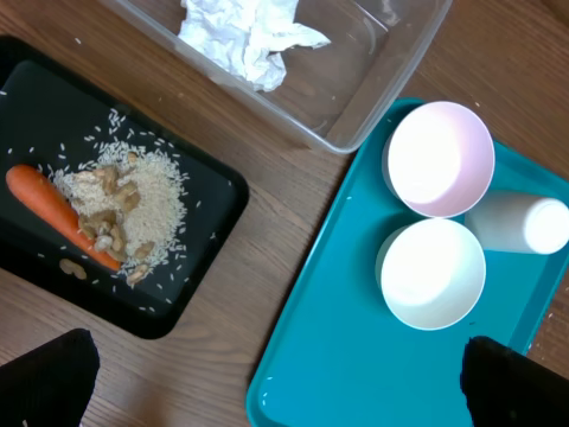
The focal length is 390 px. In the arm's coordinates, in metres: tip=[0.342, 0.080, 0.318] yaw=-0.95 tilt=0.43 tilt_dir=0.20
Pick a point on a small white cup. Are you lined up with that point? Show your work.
Small white cup: pixel (430, 259)
Spot straight below the gripper: (225, 227)
Offset right in the image ≈ 0.232 m
Offset up in the image ≈ -0.037 m
Image right, in the arm's axes = (cos(yaw), sin(yaw)) = (cos(-0.95), sin(-0.95)) = (0.582, -0.813)
Image up, in the arm's axes = (-sin(yaw), cos(yaw)) = (0.813, 0.582)
Move = offset right × image right + offset up × image up = 0.232 × (0.582, -0.813) + (-0.037) × (0.813, 0.582) = (0.105, -0.210) m
Target = tip + move = (0.342, 0.080) + (0.105, -0.210) = (0.447, -0.130) m
Distance to move = √(0.105² + (-0.210)²) = 0.235 m
Lined up (within 0.02 m)? 0.235 ≥ 0.02, so no
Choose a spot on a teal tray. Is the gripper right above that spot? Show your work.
Teal tray: pixel (357, 371)
Spot straight below the gripper: (225, 227)
Offset right in the image ≈ 0.154 m
Offset up in the image ≈ -0.172 m
Image right, in the arm's axes = (cos(yaw), sin(yaw)) = (cos(-0.95), sin(-0.95)) = (0.582, -0.813)
Image up, in the arm's axes = (-sin(yaw), cos(yaw)) = (0.813, 0.582)
Move = offset right × image right + offset up × image up = 0.154 × (0.582, -0.813) + (-0.172) × (0.813, 0.582) = (-0.050, -0.225) m
Target = tip + move = (0.342, 0.080) + (-0.050, -0.225) = (0.292, -0.145) m
Distance to move = √((-0.050)² + (-0.225)²) = 0.230 m
Lined up (within 0.02 m)? 0.230 ≥ 0.02, so no
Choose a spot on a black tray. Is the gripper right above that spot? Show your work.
Black tray: pixel (23, 106)
Spot straight below the gripper: (225, 227)
Offset right in the image ≈ -0.195 m
Offset up in the image ≈ 0.119 m
Image right, in the arm's axes = (cos(yaw), sin(yaw)) = (cos(-0.95), sin(-0.95)) = (0.582, -0.813)
Image up, in the arm's axes = (-sin(yaw), cos(yaw)) = (0.813, 0.582)
Move = offset right × image right + offset up × image up = -0.195 × (0.582, -0.813) + 0.119 × (0.813, 0.582) = (-0.017, 0.228) m
Target = tip + move = (0.342, 0.080) + (-0.017, 0.228) = (0.325, 0.308) m
Distance to move = √((-0.017)² + 0.228²) = 0.229 m
Lined up (within 0.02 m)? 0.229 ≥ 0.02, so no
